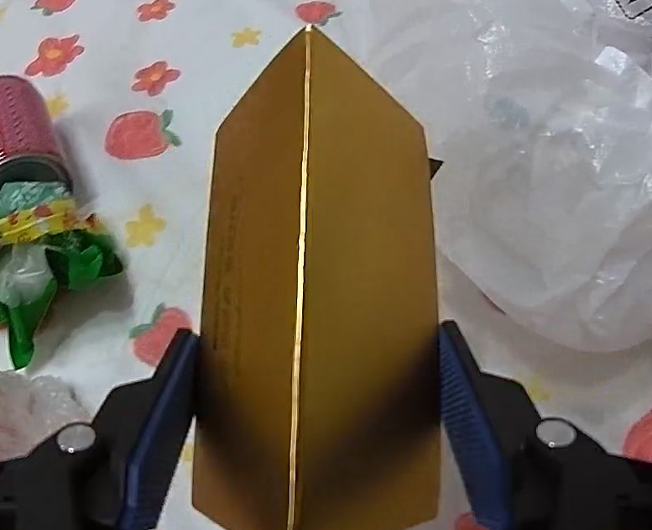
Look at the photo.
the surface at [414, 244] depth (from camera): 0.107m.
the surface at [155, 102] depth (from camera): 0.335m.
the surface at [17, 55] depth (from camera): 0.367m.
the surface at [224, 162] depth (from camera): 0.115m.
